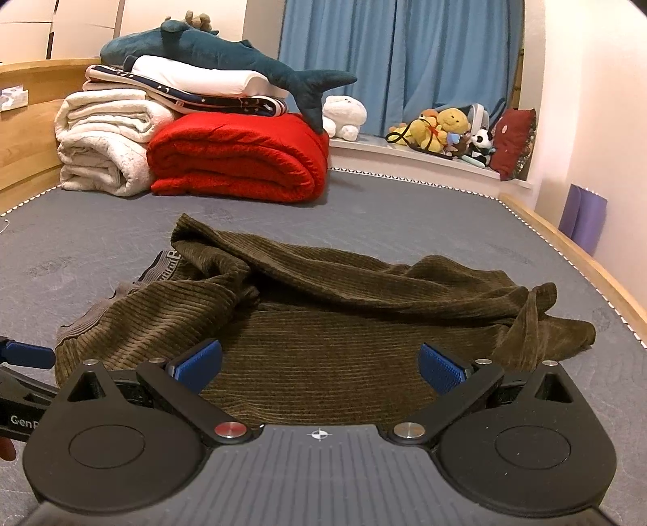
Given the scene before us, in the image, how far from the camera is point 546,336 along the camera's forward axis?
40.8 centimetres

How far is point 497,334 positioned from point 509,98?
2.098 meters

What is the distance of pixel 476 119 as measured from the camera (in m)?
1.512

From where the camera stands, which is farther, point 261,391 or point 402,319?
point 402,319

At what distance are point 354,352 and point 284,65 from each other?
41.17 inches

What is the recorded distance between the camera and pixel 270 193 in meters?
0.915

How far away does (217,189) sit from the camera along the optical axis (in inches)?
36.62

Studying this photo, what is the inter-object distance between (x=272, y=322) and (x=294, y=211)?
0.520 m

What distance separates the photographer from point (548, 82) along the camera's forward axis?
99.4 cm

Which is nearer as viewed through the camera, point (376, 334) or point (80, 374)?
point (80, 374)

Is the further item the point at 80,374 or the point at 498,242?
the point at 498,242

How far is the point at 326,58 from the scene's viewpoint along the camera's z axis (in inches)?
68.85

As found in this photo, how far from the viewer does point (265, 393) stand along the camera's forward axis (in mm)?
324

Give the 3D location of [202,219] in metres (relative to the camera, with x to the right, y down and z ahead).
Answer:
(-0.328, -0.147, 0.780)

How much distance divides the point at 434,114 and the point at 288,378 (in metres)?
1.738

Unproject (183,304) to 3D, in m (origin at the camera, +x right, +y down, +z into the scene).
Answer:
(-0.172, 0.040, 0.350)

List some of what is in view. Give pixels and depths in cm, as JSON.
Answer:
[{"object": "red folded quilt", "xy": [243, 158], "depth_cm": 85.5}, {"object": "plush shark", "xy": [227, 53], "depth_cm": 90.9}]

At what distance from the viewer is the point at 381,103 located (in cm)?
183.2
